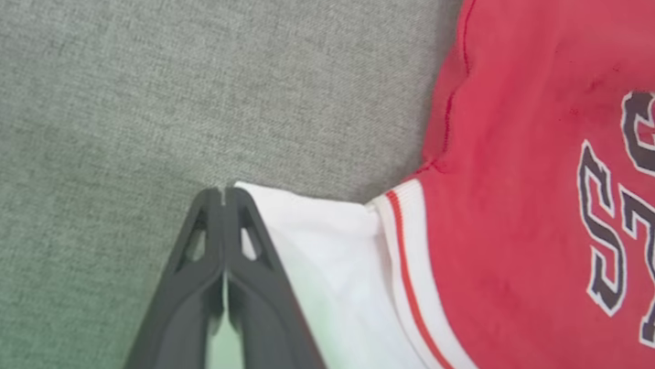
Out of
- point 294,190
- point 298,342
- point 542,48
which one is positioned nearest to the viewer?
point 298,342

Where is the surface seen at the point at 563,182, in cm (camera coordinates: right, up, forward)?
(9.4, 0.2, 20.6)

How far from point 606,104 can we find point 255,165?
0.18 meters

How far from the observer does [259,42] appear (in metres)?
0.15

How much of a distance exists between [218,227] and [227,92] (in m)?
0.07

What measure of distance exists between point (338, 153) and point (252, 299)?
0.299ft

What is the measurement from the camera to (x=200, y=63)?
0.451ft

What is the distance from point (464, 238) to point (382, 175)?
34 mm

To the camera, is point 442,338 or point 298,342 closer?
point 298,342

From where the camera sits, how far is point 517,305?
0.578 feet

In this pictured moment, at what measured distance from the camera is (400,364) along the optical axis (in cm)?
14.9

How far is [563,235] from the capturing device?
19.9cm

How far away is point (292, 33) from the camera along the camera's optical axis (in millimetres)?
158

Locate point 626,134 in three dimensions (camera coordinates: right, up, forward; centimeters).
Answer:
(13.9, 2.5, 24.0)

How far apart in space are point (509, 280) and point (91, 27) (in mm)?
163

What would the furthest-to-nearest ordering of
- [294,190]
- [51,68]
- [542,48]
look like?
[542,48]
[294,190]
[51,68]

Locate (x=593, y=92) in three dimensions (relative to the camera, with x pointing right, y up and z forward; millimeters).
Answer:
(115, 41, 219)

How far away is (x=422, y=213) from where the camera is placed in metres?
0.16

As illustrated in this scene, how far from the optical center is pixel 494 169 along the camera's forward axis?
0.18m

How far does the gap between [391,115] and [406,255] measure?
0.05 meters

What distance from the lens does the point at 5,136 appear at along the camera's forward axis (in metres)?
0.11

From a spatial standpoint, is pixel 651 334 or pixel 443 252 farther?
pixel 651 334

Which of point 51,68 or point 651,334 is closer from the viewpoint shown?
point 51,68
